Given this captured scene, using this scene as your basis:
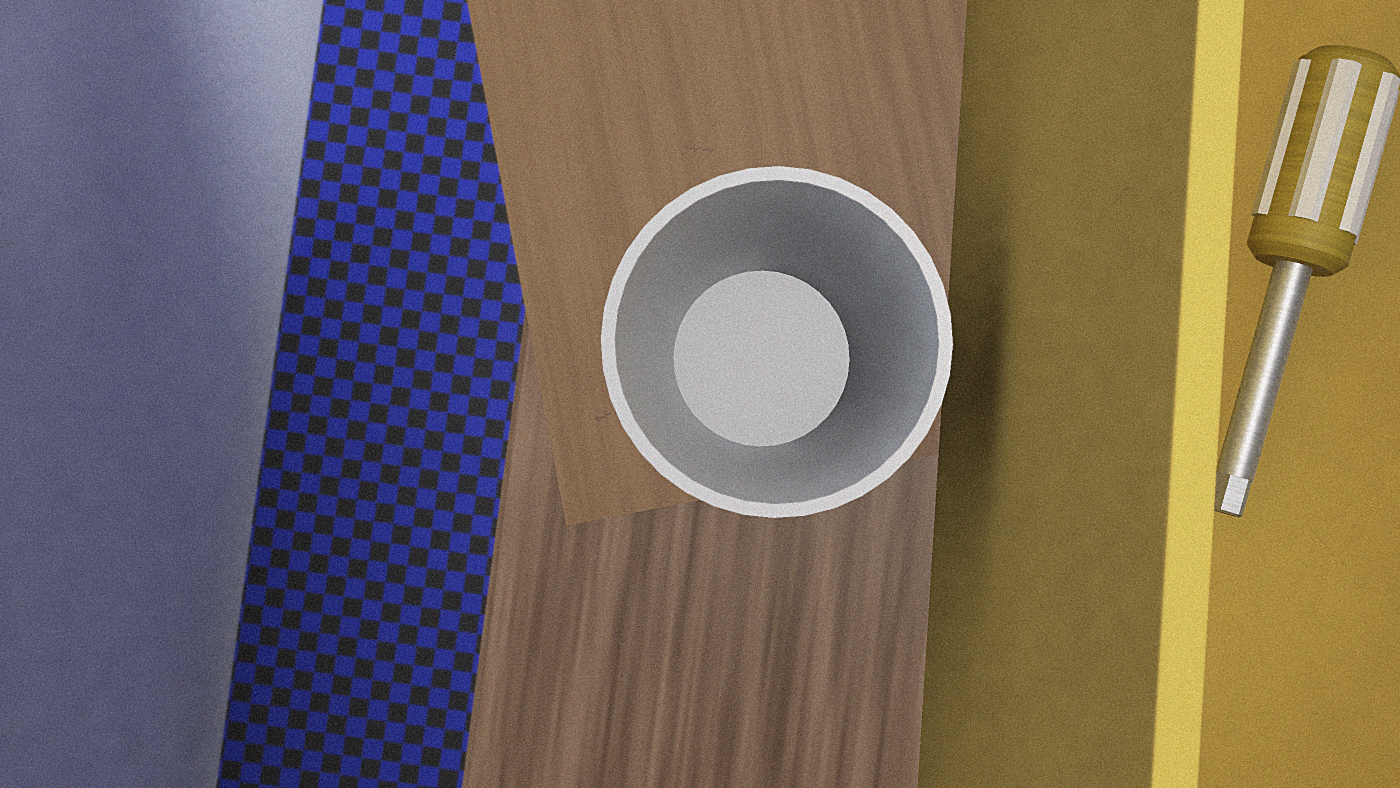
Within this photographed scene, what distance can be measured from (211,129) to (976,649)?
2.521ft

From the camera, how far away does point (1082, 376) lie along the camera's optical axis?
284mm

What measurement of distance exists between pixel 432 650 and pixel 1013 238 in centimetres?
93.1

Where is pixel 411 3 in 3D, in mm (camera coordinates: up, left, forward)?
(295, 218, 1229)

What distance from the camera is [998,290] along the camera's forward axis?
0.372 meters

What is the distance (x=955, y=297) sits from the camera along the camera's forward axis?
0.435m

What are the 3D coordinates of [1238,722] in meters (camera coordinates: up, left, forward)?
(-0.089, -0.147, 0.443)

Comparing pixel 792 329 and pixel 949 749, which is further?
pixel 792 329

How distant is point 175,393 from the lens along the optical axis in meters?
1.005

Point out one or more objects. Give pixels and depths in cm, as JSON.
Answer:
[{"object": "screwdriver", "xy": [1305, 225], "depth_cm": 41.9}]

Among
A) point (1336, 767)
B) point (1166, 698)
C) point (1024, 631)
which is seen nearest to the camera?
point (1166, 698)

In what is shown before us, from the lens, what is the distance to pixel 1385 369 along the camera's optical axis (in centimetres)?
44.5

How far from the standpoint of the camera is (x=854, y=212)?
36.5 cm

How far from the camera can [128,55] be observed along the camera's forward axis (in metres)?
0.857

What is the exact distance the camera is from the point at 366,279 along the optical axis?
1225 mm

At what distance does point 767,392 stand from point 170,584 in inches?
27.97

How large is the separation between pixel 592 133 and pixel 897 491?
0.130 metres

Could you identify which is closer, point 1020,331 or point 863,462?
point 1020,331
